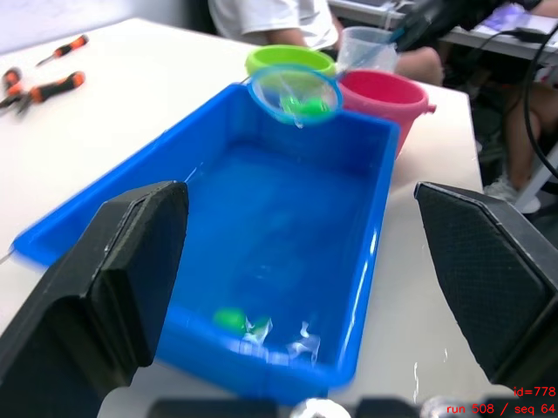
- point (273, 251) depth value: 28.2 cm
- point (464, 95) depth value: 62.0 cm
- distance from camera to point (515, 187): 139.4 cm
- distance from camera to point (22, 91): 46.7 cm
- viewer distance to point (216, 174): 36.1 cm
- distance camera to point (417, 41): 33.4 cm
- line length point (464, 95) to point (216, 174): 51.4 cm
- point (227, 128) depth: 36.9 cm
